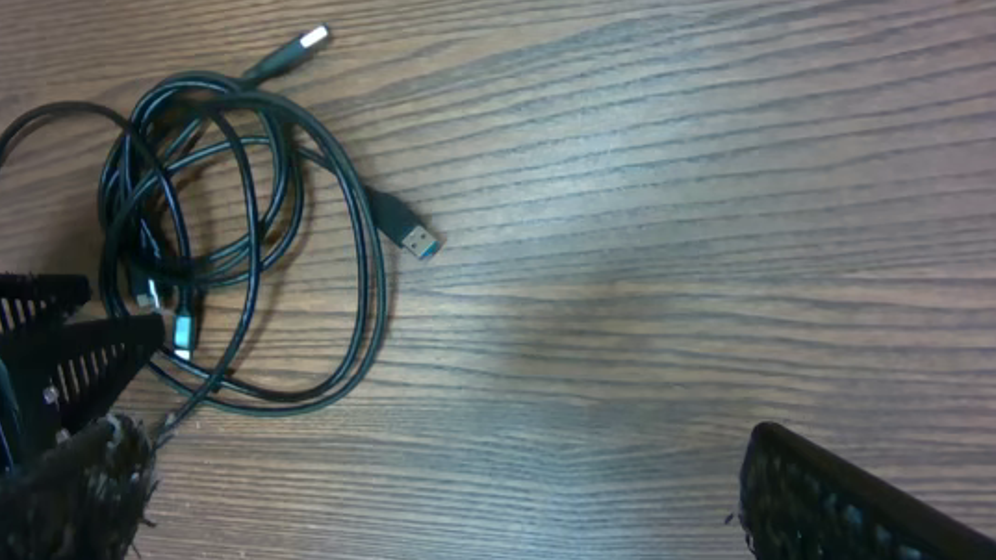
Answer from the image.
* **fingertip advance needed to reach the connector near (282, 60) (cm):** 24.0
* **required lateral move for the connector near (282, 60):** left
